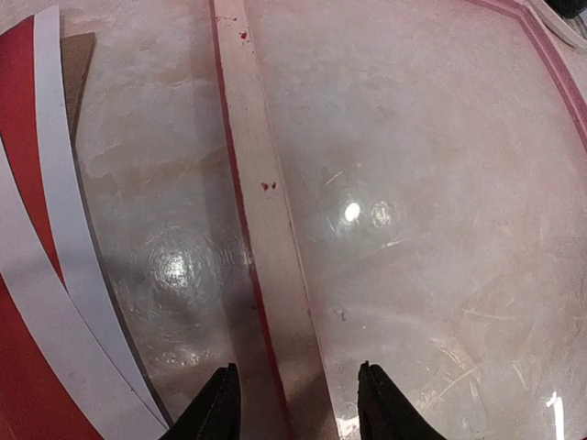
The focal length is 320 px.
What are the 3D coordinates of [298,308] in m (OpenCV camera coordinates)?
(0.002, 0.030, 0.109)

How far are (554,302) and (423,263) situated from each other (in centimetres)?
11.5

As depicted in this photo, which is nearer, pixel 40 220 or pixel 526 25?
pixel 40 220

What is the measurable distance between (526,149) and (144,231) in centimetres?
24.0

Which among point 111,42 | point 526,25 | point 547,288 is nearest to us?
point 111,42

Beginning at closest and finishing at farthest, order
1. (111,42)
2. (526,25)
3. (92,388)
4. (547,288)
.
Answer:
(92,388) < (111,42) < (547,288) < (526,25)

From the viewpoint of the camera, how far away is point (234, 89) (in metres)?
0.141

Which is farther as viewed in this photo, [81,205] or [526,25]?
[526,25]

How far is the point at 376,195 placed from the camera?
146mm

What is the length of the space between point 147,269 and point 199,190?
0.039 meters

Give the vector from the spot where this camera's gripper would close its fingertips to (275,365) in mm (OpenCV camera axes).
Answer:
(-8, -1, 10)

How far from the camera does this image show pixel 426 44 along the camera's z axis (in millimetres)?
187

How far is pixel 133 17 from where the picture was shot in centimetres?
14.5

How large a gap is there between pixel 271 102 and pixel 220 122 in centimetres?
2.6

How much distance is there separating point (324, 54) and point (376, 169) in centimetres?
7.2

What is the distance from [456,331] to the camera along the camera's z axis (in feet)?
0.454

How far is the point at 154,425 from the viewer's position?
0.098 m

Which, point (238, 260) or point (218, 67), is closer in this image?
point (238, 260)

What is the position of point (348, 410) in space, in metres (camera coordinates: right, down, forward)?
(0.023, 0.080, 0.119)

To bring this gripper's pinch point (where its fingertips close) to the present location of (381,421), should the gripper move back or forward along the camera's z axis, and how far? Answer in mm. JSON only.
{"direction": "back", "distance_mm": 26}

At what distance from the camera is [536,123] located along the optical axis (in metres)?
0.197

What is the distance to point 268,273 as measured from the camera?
113mm

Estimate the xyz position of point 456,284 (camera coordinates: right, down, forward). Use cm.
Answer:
(8.0, 3.2, 14.4)

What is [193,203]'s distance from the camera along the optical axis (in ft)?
0.419

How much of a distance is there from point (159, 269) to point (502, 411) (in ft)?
0.626

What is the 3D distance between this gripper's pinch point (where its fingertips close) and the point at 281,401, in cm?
2.9

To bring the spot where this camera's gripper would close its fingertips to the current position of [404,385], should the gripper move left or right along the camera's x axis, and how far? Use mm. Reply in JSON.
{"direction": "right", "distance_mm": 48}
